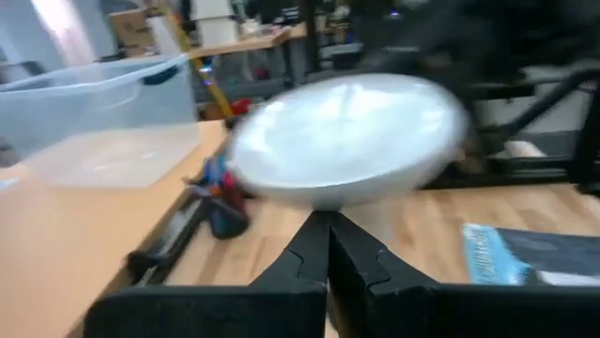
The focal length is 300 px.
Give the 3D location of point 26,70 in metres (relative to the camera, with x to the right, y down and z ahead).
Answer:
(-3.216, -1.178, 3.507)

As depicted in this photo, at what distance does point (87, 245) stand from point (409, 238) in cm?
59.6

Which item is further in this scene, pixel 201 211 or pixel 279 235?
pixel 201 211

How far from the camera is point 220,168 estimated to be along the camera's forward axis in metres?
0.53

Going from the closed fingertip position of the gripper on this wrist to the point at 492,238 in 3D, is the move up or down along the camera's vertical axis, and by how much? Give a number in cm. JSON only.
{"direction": "down", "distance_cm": 8.2}

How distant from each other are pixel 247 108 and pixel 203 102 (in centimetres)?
39.3

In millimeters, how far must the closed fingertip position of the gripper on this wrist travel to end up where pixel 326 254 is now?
38

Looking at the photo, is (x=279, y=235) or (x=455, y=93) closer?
(x=455, y=93)

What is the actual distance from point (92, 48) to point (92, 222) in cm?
443.9

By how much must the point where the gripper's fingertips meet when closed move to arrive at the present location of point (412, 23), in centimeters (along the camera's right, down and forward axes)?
(6.8, -12.5, 10.6)

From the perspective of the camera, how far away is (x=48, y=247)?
23.25 inches

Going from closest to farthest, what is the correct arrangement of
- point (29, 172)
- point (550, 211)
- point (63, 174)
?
point (550, 211) → point (63, 174) → point (29, 172)

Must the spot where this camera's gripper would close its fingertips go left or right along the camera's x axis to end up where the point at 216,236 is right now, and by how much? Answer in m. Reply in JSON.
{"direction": "left", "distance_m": 0.172}

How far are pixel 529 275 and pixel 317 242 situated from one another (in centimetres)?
45.8

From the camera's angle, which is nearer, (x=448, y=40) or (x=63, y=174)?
(x=448, y=40)

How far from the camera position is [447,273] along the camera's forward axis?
1.418 feet

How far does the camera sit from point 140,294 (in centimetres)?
3.5

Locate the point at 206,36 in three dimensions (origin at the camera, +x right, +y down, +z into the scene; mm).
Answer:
(-683, -968, 2154)

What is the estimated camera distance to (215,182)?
0.52 metres

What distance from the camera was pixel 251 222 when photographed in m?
0.60

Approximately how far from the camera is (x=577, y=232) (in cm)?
46.6

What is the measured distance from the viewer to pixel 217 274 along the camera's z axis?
490 mm

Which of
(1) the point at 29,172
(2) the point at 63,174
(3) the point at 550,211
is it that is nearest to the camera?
(3) the point at 550,211

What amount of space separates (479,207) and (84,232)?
771 millimetres

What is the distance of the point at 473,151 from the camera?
0.22 meters

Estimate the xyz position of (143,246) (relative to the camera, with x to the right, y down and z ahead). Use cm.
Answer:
(-29.7, 13.9, 56.5)

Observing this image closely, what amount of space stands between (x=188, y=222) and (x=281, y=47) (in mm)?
2262
